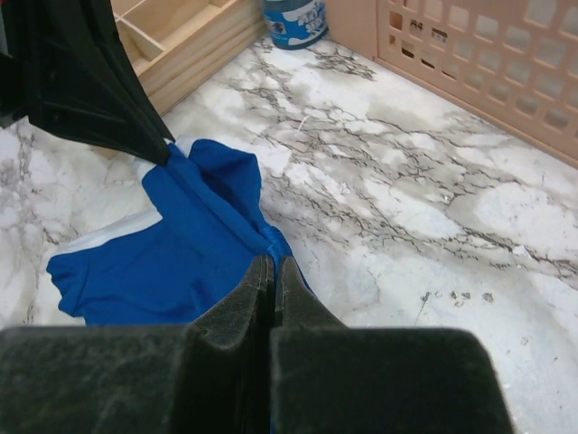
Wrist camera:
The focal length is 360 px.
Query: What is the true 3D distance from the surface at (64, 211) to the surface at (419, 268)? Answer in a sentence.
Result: They're about 32.0 centimeters apart.
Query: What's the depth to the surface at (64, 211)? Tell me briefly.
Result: Approximately 33.5 centimeters.
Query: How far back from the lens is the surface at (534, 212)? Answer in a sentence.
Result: I'd estimate 22.7 centimeters.
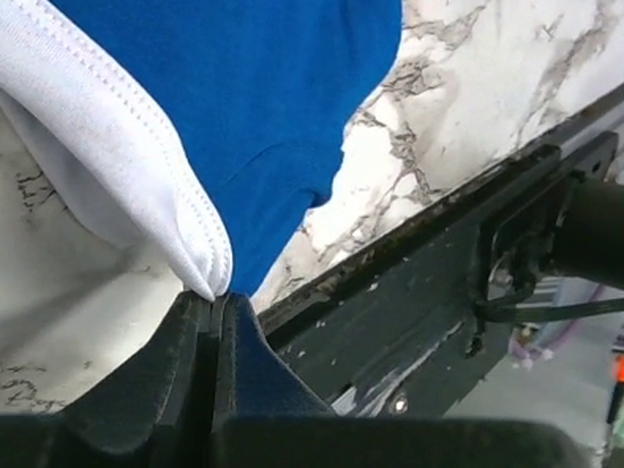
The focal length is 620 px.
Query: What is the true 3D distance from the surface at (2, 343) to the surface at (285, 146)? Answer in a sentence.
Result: They're about 9.8 centimeters apart.
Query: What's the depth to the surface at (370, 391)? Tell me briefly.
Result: Approximately 29.5 centimeters.
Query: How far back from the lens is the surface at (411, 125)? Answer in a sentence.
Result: I'd estimate 25.7 centimeters.
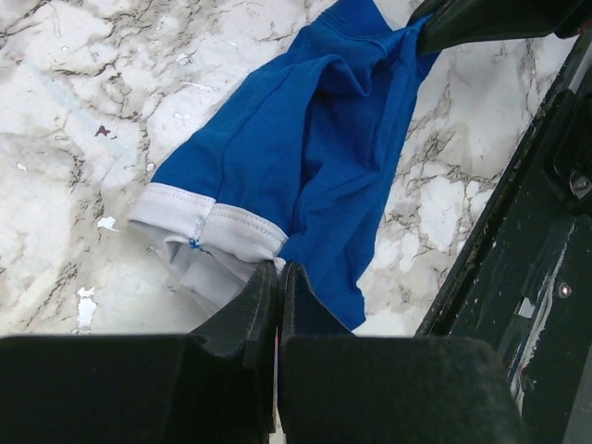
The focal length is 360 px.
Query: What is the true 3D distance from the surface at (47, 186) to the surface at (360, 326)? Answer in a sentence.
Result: They're about 17.9 centimeters apart.
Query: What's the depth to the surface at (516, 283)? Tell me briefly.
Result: Approximately 27.5 centimeters.
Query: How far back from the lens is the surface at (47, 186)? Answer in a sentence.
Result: I'd estimate 16.6 centimeters.
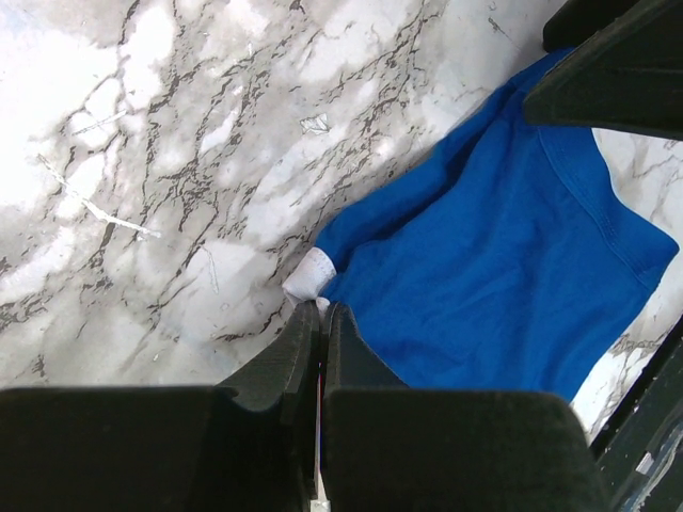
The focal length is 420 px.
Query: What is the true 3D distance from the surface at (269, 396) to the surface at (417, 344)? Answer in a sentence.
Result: They're about 13.0 centimeters apart.
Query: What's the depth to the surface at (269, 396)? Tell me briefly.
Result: Approximately 7.0 centimeters.
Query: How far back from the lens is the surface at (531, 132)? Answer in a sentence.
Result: I'd estimate 19.9 centimeters.
